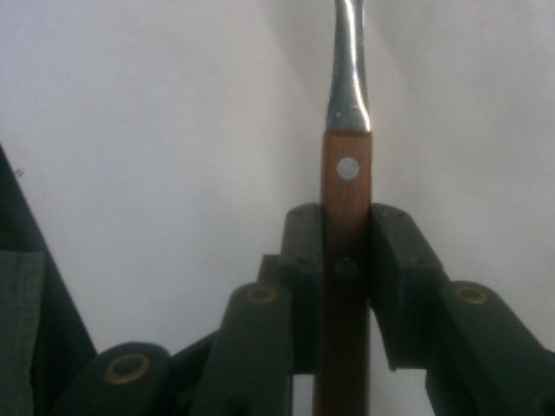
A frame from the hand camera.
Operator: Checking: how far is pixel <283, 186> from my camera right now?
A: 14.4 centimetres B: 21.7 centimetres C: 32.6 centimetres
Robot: A
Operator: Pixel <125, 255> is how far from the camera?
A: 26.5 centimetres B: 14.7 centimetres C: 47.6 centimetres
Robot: B
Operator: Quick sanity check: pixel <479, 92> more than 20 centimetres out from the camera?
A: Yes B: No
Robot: B
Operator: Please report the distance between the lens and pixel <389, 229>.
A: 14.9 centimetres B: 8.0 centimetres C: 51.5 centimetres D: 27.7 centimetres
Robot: B
